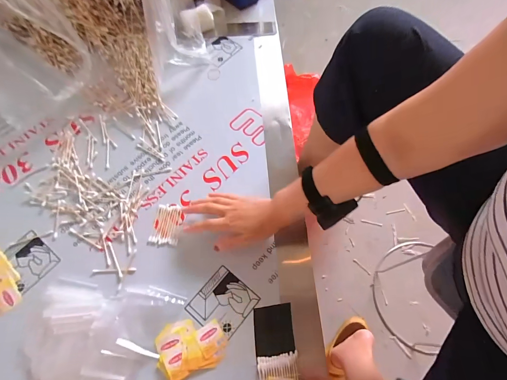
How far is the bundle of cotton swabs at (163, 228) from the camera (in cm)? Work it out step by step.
Opposite edges: (172, 205), (161, 245)
Real span: about 7.7 cm
Span in the image = sqrt((172 - 161)^2 + (245 - 205)^2) = 41 px
Focal length: about 270 px
Distance = focal length * real span / span in the image = 270 * 7.7 / 41 = 50.7 cm
